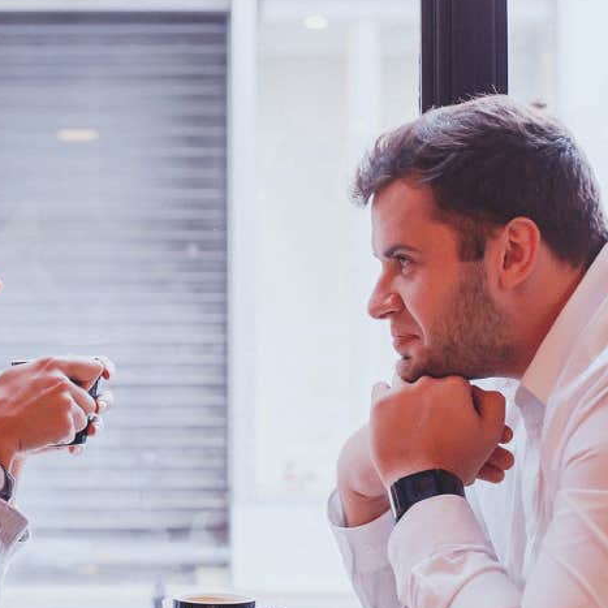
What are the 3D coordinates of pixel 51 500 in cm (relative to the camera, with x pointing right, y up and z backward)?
(-55, -43, -287)

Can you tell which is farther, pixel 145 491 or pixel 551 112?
pixel 145 491

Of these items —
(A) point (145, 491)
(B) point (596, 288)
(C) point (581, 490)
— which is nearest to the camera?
(C) point (581, 490)

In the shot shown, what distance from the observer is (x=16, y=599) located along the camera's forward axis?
104 inches

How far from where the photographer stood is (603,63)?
2.40 metres

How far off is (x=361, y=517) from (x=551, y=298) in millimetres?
402

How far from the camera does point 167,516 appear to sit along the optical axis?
9.47ft

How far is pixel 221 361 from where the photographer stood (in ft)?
10.0

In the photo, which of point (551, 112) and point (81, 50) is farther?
point (81, 50)

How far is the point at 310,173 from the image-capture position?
9.92ft

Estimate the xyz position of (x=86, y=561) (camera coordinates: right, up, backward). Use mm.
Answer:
(-467, -555, -2844)

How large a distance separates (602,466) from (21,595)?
5.53ft

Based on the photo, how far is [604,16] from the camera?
2418 millimetres

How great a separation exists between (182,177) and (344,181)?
0.37m

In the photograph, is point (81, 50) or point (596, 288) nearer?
point (596, 288)

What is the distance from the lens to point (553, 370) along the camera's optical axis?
64.7 inches

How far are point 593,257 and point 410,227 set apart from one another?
0.23m

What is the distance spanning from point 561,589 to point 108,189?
1981 mm

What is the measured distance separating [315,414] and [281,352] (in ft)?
0.53

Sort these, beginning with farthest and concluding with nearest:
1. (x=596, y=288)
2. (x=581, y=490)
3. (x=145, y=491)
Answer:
(x=145, y=491), (x=596, y=288), (x=581, y=490)

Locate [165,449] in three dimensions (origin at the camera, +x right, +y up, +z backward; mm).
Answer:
(-309, -326, -2968)

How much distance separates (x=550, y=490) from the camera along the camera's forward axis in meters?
1.57

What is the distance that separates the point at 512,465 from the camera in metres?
1.70
